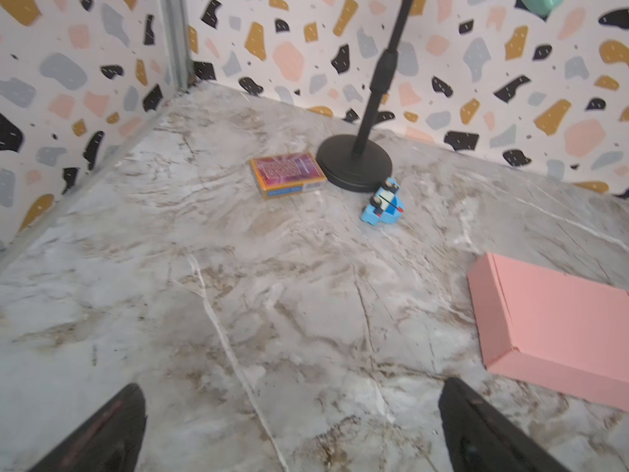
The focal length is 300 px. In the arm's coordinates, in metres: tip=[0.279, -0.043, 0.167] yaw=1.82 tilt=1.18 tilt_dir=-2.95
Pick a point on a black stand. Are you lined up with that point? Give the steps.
Black stand: pixel (355, 161)
Spot straight below the gripper: (257, 463)
Error right in the picture: about 0.116 m
Error up in the picture: about 0.323 m
Picture right, in the arm's axes = (cos(yaw), sin(yaw)) = (cos(1.82), sin(1.82)) = (-0.247, 0.969)
Picture up, in the arm's axes = (-sin(yaw), cos(yaw)) = (-0.969, -0.247)
Move = error right * picture right + error up * picture up = 0.116 * (-0.247, 0.969) + 0.323 * (-0.969, -0.247) = (-0.342, 0.033) m
Target = tip + move = (0.279, -0.043) + (-0.342, 0.033) = (-0.063, -0.010) m
Distance to move = sqrt((-0.342)^2 + 0.033^2) = 0.344 m
Lined up (within 0.02 m)? 0.344 >= 0.02, so no
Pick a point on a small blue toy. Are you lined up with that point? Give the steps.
Small blue toy: pixel (384, 209)
Spot straight below the gripper: (257, 463)
Error right in the picture: about 0.141 m
Error up in the picture: about 0.240 m
Picture right, in the arm's axes = (cos(yaw), sin(yaw)) = (cos(1.82), sin(1.82)) = (-0.247, 0.969)
Picture up, in the arm's axes = (-sin(yaw), cos(yaw)) = (-0.969, -0.247)
Move = error right * picture right + error up * picture up = 0.141 * (-0.247, 0.969) + 0.240 * (-0.969, -0.247) = (-0.267, 0.077) m
Target = tip + move = (0.279, -0.043) + (-0.267, 0.077) = (0.012, 0.034) m
Distance to move = sqrt((-0.267)^2 + 0.077^2) = 0.278 m
Lined up (within 0.02 m)? 0.278 >= 0.02, so no
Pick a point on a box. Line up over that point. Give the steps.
Box: pixel (568, 335)
Spot straight below the gripper: (257, 463)
Error right in the picture: about 0.270 m
Error up in the picture: about 0.084 m
Picture right, in the arm's axes = (cos(yaw), sin(yaw)) = (cos(1.82), sin(1.82)) = (-0.247, 0.969)
Picture up, in the arm's axes = (-sin(yaw), cos(yaw)) = (-0.969, -0.247)
Move = error right * picture right + error up * picture up = 0.270 * (-0.247, 0.969) + 0.084 * (-0.969, -0.247) = (-0.148, 0.241) m
Target = tip + move = (0.279, -0.043) + (-0.148, 0.241) = (0.131, 0.198) m
Distance to move = sqrt((-0.148)^2 + 0.241^2) = 0.283 m
Already lined up (within 0.02 m)? 0.283 >= 0.02, so no
